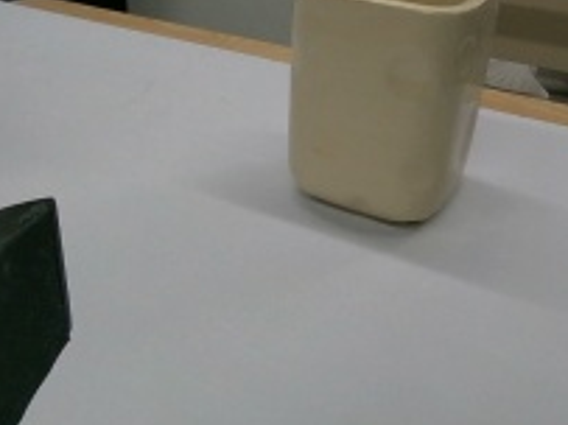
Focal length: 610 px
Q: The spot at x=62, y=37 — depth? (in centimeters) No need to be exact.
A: Around 54 centimeters.
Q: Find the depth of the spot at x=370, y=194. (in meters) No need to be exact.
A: Around 0.29 meters.
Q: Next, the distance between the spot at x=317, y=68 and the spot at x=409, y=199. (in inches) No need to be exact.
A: Around 3 inches.
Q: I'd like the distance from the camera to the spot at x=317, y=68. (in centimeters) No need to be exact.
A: Around 27 centimeters.
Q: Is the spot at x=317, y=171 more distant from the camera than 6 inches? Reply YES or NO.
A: YES.
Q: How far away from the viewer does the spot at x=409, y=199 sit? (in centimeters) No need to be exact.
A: Around 28 centimeters.
